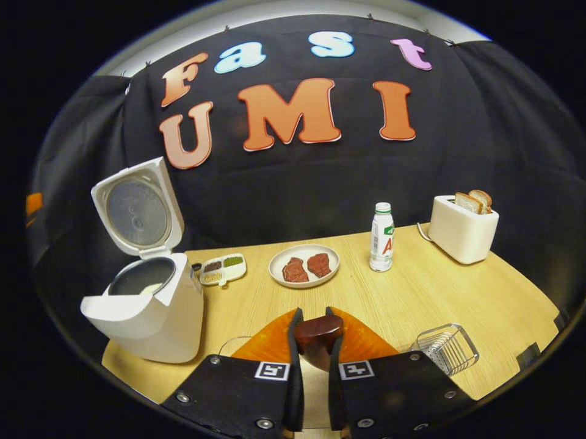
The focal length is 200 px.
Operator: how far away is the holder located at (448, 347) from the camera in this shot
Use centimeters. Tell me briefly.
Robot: The holder located at (448, 347) sits 18 centimeters from the camera.
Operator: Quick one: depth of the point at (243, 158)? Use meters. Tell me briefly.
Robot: The point at (243, 158) appears at a camera distance of 0.71 meters.
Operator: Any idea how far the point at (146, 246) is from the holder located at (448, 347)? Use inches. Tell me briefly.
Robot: The Euclidean distance from the point at (146, 246) to the holder located at (448, 347) measures 28 inches.
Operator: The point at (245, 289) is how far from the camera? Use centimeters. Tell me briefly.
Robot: The range from the camera to the point at (245, 289) is 48 centimeters.
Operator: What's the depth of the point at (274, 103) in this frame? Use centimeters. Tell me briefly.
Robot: In camera coordinates, the point at (274, 103) has a depth of 61 centimeters.
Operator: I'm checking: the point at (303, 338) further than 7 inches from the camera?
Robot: no
